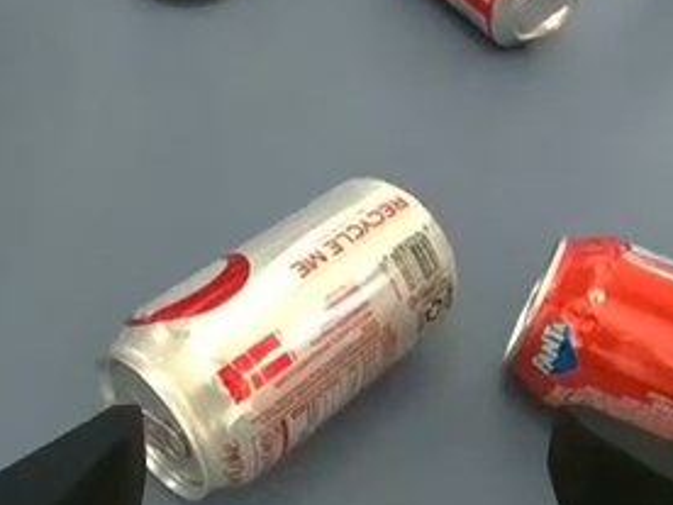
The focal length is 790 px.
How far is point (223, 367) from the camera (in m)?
0.23
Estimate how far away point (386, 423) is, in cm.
28.8
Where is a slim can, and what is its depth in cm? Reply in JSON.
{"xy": [644, 342], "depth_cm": 25.6}
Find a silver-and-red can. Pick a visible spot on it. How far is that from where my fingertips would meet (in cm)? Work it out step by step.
Where the fingertips would meet: pixel (348, 441), depth ≈ 11.0 cm
Silver-and-red can: pixel (254, 347), depth ≈ 23.1 cm
Ahead = object depth - fingertip depth = 23.1 - 11.0 = 12.1 cm
Right of the fingertips ≈ -1.6 cm
Down from the fingertips ≈ -0.6 cm
Distance = √(ahead² + right² + down²) = √(12.1² + (-1.6)² + (-0.6)²) = 12.2 cm
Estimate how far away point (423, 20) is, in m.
0.47
